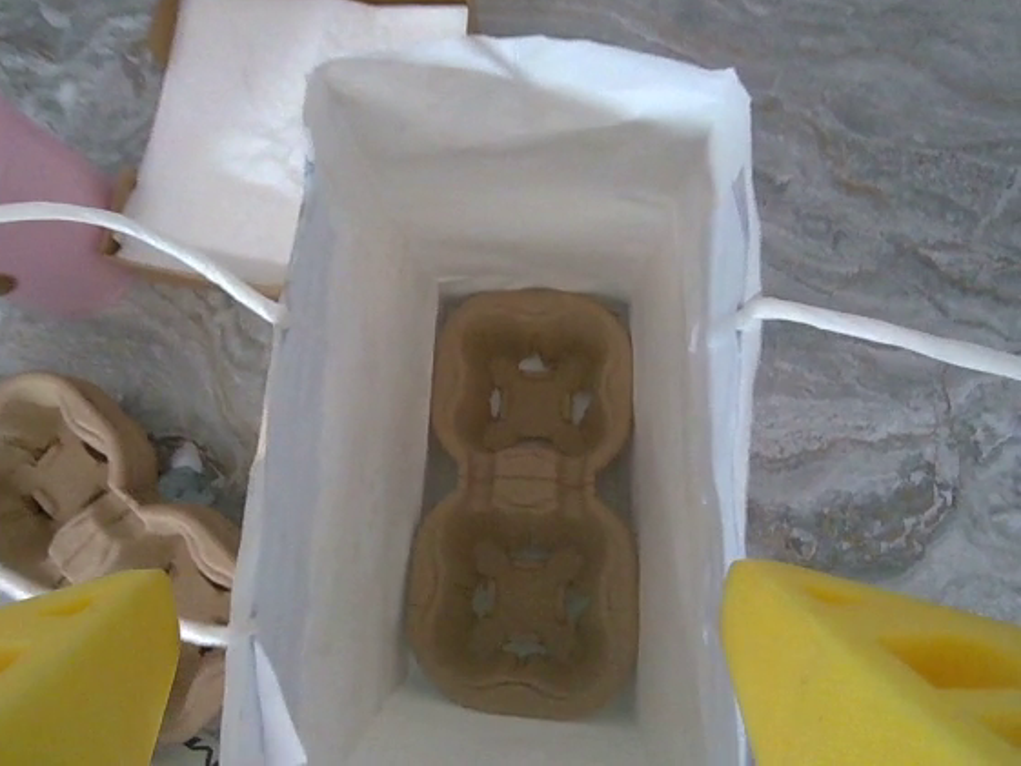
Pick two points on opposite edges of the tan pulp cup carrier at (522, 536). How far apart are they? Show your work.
Physical size ≈ 21.3 cm
Edge pixels: (522, 292), (522, 715)
Size in the image = 715 − 292 = 423 px
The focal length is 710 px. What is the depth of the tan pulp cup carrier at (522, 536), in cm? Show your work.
Depth = focal length × physical size ÷ size in the image = 710 × 21.3 ÷ 423 = 35.8 cm
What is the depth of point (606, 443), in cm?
36.5
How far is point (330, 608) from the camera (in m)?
0.233
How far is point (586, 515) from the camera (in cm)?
35.2
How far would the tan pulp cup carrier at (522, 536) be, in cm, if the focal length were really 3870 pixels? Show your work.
Depth = focal length × physical size ÷ size in the image = 3870 × 21.3 ÷ 423 = 194.9 cm
